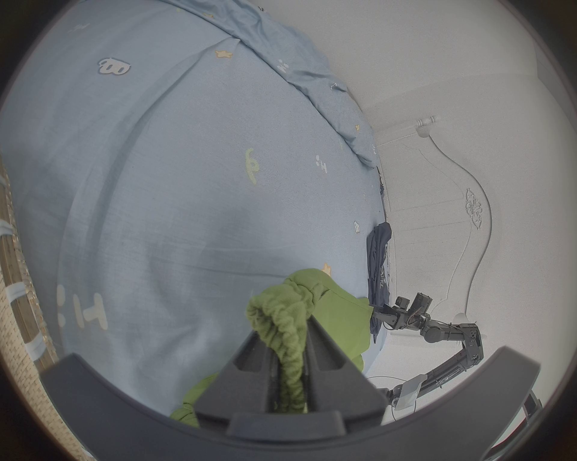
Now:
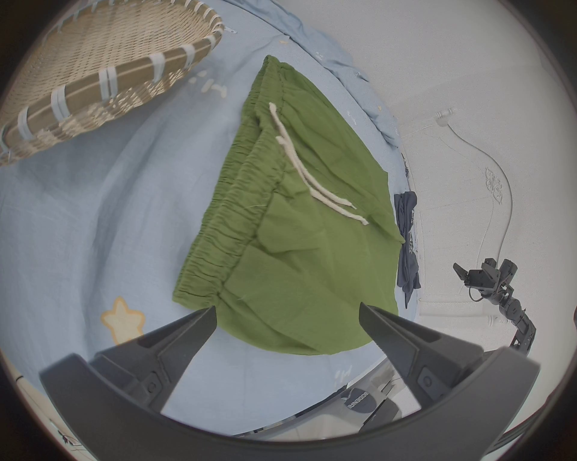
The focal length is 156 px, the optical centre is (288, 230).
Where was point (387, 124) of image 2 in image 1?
[365, 145]
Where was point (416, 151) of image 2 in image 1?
[393, 164]
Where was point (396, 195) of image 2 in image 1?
[369, 236]
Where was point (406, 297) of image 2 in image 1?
[374, 335]
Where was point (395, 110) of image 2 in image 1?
[372, 112]
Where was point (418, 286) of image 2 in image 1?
hidden
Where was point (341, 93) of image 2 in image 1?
[310, 123]
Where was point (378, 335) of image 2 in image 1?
on the gripper
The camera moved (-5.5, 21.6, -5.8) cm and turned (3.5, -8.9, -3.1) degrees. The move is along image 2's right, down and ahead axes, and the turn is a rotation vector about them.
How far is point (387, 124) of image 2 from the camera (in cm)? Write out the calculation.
Match in image 1: (365, 145)
Lens distortion: too large to triangulate
Depth ≈ 60.1 cm
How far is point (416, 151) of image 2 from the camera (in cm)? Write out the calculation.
Match in image 1: (393, 164)
Lens distortion: too large to triangulate
Depth ≈ 86.2 cm
